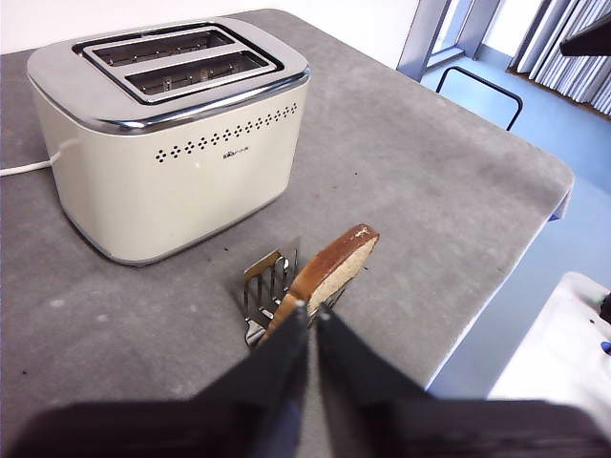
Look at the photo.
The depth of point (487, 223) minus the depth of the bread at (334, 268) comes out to 12 inches.
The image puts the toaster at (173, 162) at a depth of 15 inches.
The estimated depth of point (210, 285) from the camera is 18 inches.
